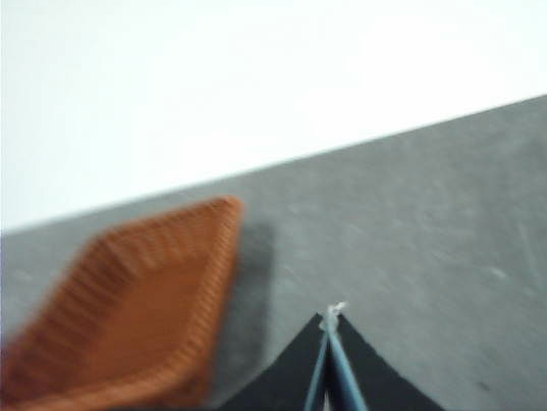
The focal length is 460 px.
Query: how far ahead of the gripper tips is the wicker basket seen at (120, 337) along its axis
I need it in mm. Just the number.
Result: 281
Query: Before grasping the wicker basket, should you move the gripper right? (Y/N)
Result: N.
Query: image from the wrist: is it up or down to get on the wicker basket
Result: down
